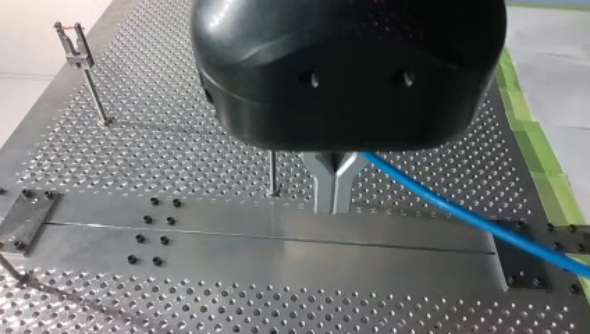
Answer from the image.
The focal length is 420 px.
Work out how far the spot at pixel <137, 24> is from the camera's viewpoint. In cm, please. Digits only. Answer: 88.4
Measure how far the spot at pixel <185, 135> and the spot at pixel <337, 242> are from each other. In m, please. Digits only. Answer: 0.299
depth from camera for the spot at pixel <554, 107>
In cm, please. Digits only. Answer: 74.2
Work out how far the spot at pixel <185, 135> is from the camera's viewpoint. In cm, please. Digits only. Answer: 66.4
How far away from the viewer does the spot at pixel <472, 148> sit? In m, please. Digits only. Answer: 0.663
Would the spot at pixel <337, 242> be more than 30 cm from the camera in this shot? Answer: yep
